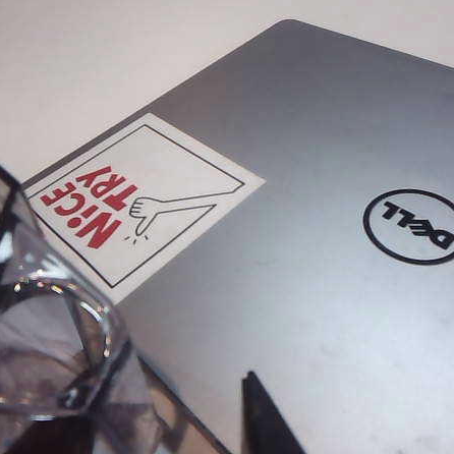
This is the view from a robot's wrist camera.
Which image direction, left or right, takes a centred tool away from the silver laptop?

left

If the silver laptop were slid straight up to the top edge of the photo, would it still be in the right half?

yes

